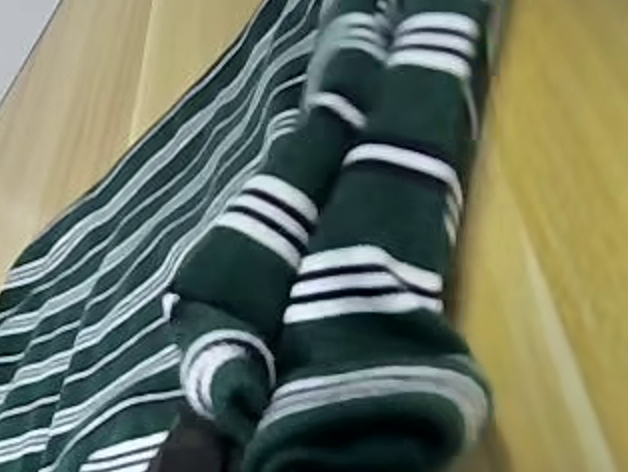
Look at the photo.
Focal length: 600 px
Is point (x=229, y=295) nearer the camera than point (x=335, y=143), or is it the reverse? Point (x=229, y=295)
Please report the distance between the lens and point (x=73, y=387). 19.4 cm
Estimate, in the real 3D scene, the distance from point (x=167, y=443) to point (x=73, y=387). 14.3 cm
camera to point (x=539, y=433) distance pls 9.7 cm
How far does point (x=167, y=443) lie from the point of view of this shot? 6.9 cm
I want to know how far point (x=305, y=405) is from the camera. 6.9 cm
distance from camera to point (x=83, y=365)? 19.9 cm
